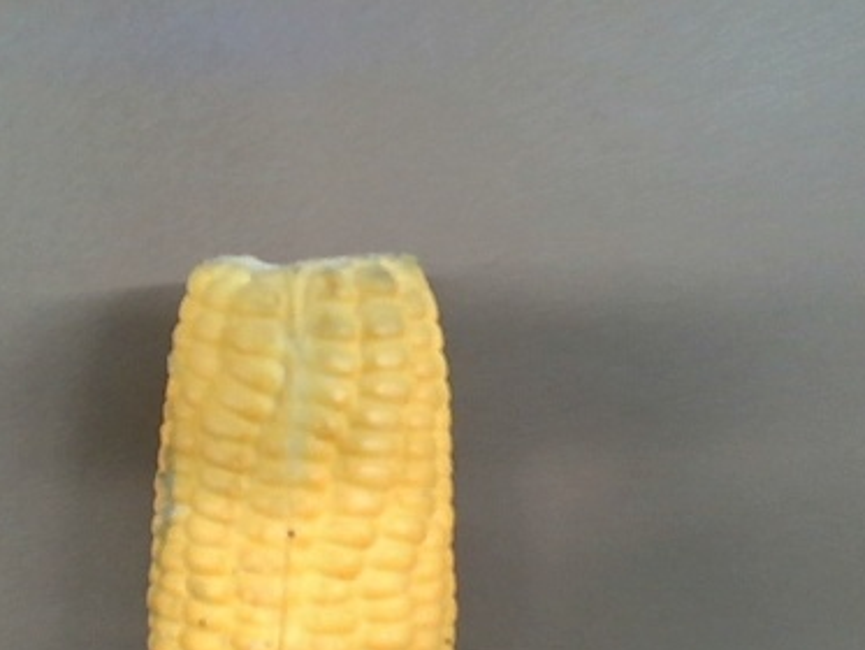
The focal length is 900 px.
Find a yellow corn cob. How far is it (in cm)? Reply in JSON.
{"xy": [302, 555], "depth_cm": 12.5}
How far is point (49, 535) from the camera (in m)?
0.160
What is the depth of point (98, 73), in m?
0.145
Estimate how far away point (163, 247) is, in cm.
15.3
